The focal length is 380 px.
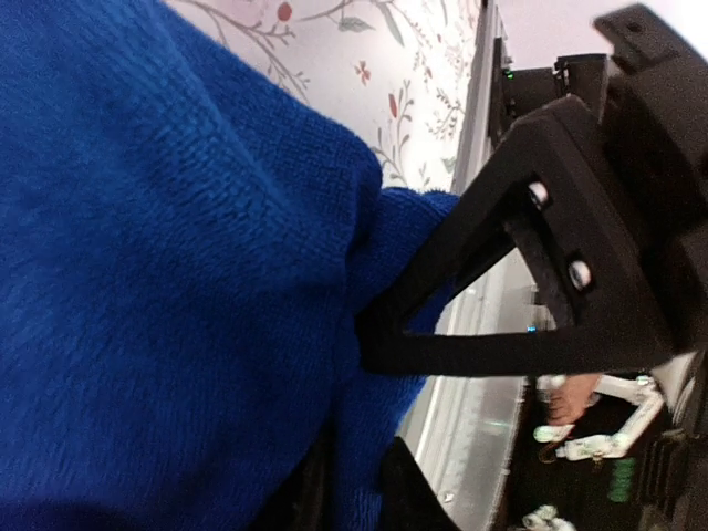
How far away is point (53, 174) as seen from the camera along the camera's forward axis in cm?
4.3

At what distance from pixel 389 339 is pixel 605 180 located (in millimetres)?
65

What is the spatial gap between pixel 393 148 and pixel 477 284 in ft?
0.518

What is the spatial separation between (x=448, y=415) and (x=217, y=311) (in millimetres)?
205

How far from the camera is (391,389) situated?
9.2cm

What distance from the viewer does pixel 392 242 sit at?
9.7 centimetres

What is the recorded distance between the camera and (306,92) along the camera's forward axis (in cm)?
10.5

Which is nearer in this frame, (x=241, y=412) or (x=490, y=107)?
(x=241, y=412)

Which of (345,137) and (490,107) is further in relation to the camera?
(490,107)

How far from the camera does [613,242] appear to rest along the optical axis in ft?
0.203

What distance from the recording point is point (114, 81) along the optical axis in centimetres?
4.7

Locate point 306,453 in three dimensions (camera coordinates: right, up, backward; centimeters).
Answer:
(-1.0, -4.6, -8.1)

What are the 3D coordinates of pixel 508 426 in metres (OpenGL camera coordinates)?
(0.245, -0.258, -0.513)

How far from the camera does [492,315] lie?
316 mm

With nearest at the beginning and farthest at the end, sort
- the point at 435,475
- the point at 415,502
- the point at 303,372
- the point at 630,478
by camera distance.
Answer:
the point at 415,502
the point at 303,372
the point at 435,475
the point at 630,478

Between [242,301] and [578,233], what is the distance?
71 millimetres

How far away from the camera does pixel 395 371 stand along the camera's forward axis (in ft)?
0.308

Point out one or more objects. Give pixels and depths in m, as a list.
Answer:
- towel (166,278): 0.062 m
